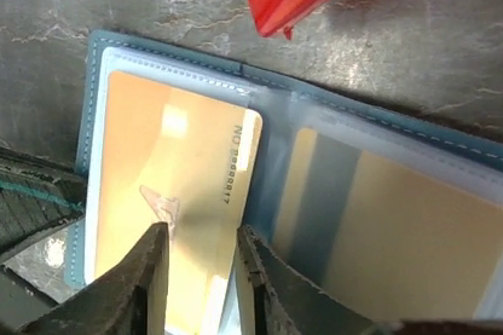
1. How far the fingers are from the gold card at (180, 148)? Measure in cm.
2.8 centimetres
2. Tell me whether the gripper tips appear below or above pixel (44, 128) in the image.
below
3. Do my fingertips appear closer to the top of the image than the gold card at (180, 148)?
no
